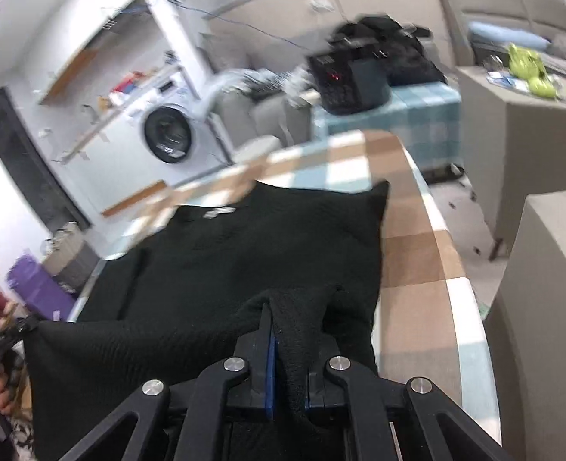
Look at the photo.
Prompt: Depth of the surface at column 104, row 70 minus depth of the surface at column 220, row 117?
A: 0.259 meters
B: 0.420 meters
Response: B

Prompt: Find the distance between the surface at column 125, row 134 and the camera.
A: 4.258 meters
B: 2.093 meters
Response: B

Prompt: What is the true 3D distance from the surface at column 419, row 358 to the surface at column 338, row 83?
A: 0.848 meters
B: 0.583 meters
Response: A

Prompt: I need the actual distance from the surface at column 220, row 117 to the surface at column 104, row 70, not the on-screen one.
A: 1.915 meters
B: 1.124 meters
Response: A

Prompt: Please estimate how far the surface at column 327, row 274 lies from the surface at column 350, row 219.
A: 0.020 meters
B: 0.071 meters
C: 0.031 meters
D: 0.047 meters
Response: B

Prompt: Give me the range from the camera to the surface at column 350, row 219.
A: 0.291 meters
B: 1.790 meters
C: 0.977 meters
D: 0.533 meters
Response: A

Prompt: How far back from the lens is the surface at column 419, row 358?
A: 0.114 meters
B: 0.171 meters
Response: B

